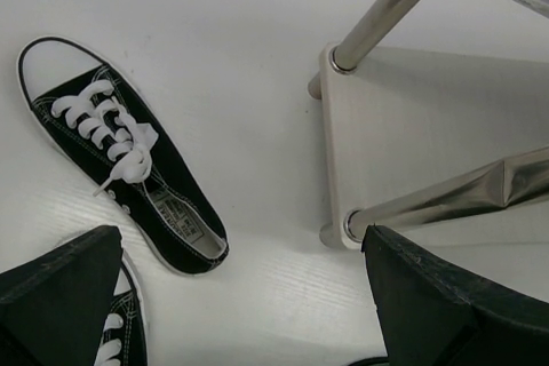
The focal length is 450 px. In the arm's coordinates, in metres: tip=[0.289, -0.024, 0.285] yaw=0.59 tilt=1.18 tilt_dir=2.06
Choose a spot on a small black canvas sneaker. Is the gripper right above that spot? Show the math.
Small black canvas sneaker: pixel (119, 167)
Going straight down, the gripper lands at: (176, 283)
Gap right in the picture ≈ -0.052 m
Gap up in the picture ≈ 0.076 m
Picture right, in the arm's axes = (cos(yaw), sin(yaw)) = (cos(0.59), sin(0.59)) = (0.831, 0.556)
Picture up, in the arm's axes = (-sin(yaw), cos(yaw)) = (-0.556, 0.831)
Move = gap right · picture right + gap up · picture up = -0.052 · (0.831, 0.556) + 0.076 · (-0.556, 0.831) = (-0.085, 0.034) m
Target = tip + move = (0.289, -0.024) + (-0.085, 0.034) = (0.204, 0.010) m
Length of the move = √((-0.085)² + 0.034²) = 0.092 m
Lined up (within 0.02 m)? 0.092 ≥ 0.02, so no
